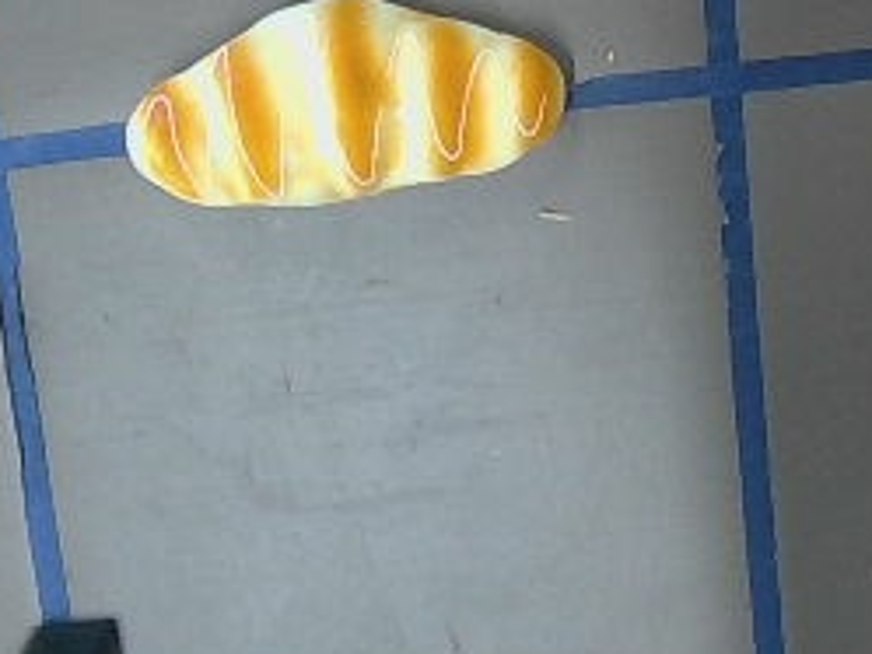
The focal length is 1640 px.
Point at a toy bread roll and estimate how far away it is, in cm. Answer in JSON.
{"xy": [344, 96], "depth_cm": 49.1}
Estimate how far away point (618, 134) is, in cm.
52.3
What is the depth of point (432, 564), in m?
0.554
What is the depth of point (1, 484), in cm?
55.7
